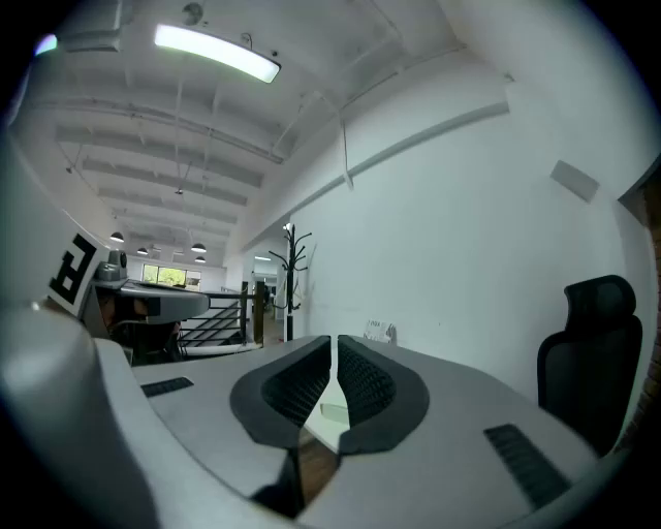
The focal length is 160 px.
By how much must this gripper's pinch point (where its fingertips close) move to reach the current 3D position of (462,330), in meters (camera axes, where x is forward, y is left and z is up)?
(0.459, -0.614, -0.272)

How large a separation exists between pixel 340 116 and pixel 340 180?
926mm

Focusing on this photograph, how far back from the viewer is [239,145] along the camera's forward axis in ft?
6.472

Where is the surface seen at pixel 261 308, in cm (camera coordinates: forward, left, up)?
(268.3, 128.2, -89.2)

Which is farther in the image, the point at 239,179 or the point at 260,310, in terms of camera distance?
the point at 239,179

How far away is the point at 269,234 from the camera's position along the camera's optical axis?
275.1cm

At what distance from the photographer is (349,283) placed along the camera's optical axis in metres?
1.114

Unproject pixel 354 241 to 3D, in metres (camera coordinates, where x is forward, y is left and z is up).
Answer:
(1.135, -0.173, 0.139)

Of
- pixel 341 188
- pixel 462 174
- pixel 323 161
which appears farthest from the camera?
pixel 323 161

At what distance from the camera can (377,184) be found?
1047 mm

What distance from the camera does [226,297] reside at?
7.522 ft

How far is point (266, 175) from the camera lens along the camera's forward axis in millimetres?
3223

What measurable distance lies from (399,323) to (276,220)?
6.878 ft

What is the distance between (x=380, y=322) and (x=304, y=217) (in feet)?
4.460

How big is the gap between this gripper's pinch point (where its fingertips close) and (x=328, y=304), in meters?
1.169

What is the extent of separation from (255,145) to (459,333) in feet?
10.506

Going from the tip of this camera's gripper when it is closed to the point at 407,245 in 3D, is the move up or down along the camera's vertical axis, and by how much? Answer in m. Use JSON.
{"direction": "up", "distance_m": 0.137}

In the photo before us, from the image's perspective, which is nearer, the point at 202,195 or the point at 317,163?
the point at 317,163

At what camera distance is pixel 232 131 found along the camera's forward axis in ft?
5.661

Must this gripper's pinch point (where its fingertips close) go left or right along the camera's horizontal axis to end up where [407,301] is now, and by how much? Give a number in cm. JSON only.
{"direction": "right", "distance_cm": 42.3}

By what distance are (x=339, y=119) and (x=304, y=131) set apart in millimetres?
924

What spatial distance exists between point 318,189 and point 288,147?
1.569m

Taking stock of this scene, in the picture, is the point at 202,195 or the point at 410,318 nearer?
the point at 410,318

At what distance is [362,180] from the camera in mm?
1164

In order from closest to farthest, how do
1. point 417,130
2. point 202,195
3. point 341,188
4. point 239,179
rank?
1. point 417,130
2. point 341,188
3. point 239,179
4. point 202,195

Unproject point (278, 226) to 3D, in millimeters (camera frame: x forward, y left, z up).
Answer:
(2407, 848, 535)

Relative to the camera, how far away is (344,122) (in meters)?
1.371
